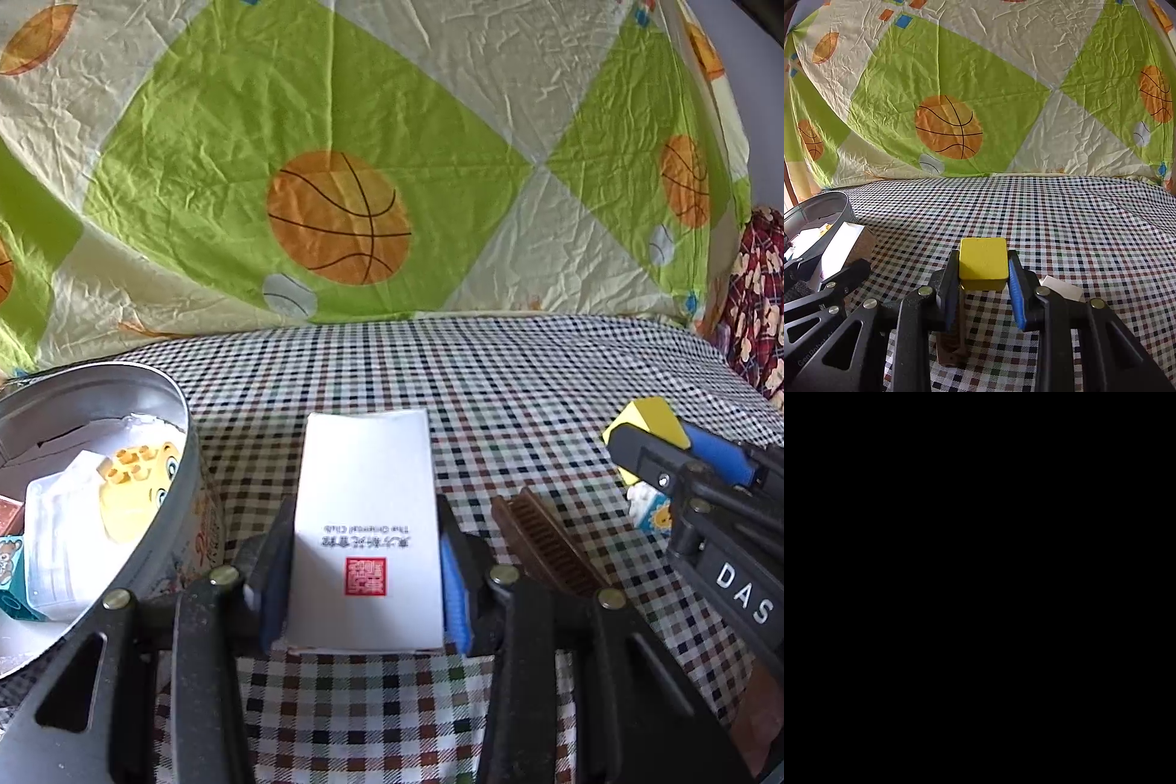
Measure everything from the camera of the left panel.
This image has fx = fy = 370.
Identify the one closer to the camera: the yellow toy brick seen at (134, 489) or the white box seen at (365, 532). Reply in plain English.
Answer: Between the yellow toy brick seen at (134, 489) and the white box seen at (365, 532), the one that comes first in depth is the white box.
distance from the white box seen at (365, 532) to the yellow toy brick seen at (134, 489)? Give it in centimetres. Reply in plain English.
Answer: distance from the white box seen at (365, 532) to the yellow toy brick seen at (134, 489) is roughly 12.9 cm
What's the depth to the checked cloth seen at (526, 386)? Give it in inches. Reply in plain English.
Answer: Along the camera's viewing axis, the checked cloth seen at (526, 386) is 12.7 in out.
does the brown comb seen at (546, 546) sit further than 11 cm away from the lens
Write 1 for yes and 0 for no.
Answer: 1
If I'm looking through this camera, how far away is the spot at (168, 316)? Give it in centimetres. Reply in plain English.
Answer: The distance from the camera to the spot at (168, 316) is 39.0 cm.
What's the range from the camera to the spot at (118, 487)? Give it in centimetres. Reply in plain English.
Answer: Looking through the camera, the spot at (118, 487) is about 14.4 cm away.
